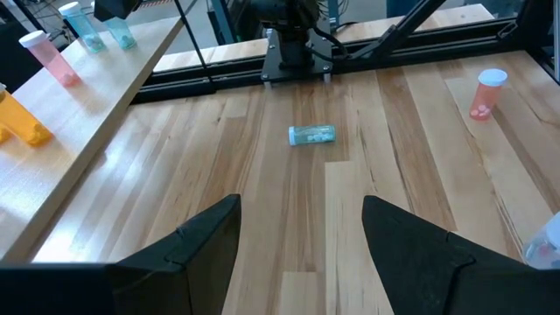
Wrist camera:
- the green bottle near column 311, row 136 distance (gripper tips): 29.3 cm
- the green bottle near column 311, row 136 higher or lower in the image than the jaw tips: higher
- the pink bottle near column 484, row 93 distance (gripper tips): 34.9 cm
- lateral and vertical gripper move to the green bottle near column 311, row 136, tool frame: 3.0 cm to the right / 4.8 cm down
